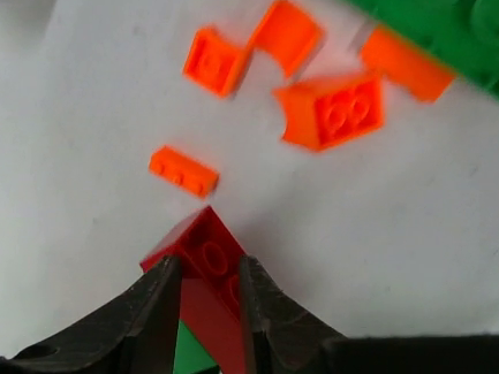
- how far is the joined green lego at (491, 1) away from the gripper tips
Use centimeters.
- 10.4cm
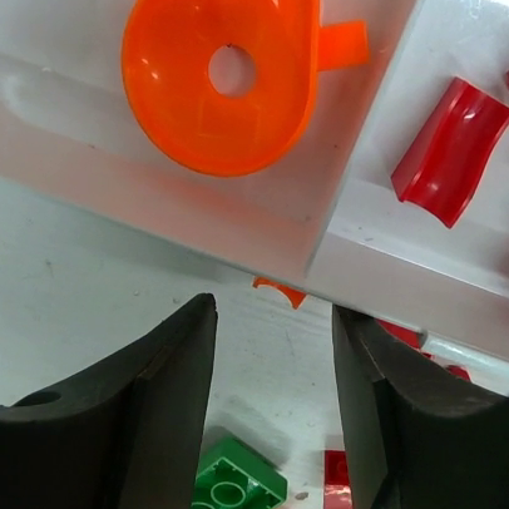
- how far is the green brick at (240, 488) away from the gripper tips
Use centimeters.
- 8.6cm
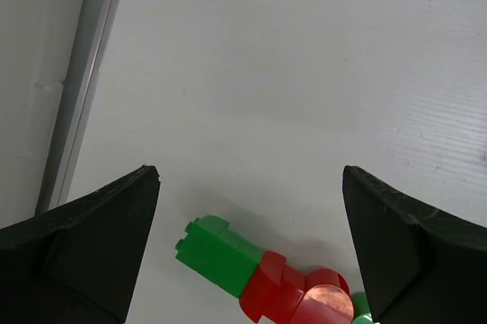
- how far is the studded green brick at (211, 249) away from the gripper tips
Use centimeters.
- 13.7cm
